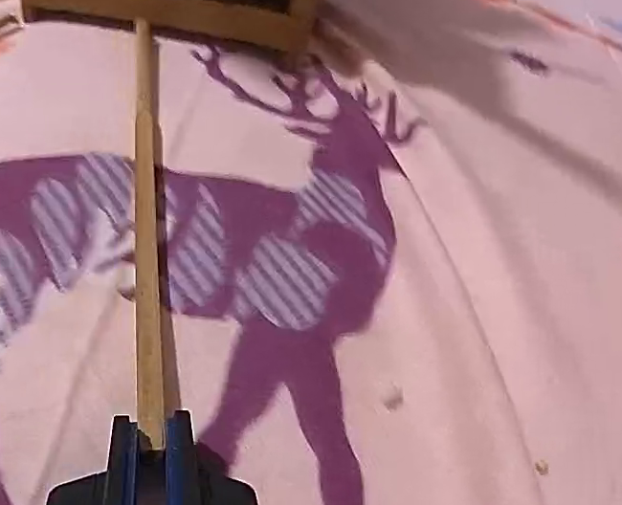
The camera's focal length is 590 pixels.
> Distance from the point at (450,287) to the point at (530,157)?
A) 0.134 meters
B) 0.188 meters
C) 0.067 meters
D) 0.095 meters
D) 0.095 meters
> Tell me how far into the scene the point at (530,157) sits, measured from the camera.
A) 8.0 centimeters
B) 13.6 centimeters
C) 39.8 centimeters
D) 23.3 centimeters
D) 23.3 centimeters
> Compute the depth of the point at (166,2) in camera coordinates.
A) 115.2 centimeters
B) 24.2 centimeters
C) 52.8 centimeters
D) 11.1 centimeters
B) 24.2 centimeters
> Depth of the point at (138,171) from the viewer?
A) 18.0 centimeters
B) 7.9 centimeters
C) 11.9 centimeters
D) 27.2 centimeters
A) 18.0 centimeters
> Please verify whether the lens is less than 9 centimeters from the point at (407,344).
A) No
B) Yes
A) No
